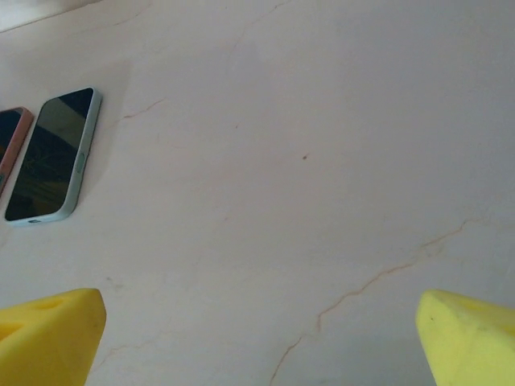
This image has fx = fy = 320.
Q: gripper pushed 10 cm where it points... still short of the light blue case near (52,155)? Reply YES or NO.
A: YES
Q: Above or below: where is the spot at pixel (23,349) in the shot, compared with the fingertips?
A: The spot at pixel (23,349) appears below the fingertips in the shot.
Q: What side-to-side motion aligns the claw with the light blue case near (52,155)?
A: My estimate is 0.201 m left.
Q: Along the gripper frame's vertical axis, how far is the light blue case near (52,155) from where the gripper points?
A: It's 0.032 m down in the gripper's frame.
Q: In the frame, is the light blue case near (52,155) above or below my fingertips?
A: In the frame, the light blue case near (52,155) is above the fingertips.
